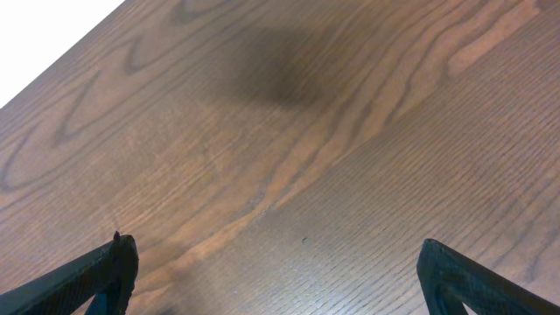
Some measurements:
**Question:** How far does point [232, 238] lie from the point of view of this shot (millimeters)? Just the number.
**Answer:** 304

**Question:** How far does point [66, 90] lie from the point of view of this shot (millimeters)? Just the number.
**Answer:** 385

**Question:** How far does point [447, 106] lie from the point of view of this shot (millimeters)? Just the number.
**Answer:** 276

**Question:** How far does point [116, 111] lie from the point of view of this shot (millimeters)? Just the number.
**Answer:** 363

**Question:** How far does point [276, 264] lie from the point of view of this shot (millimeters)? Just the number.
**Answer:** 290

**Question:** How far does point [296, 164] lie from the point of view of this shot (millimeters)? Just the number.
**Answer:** 301

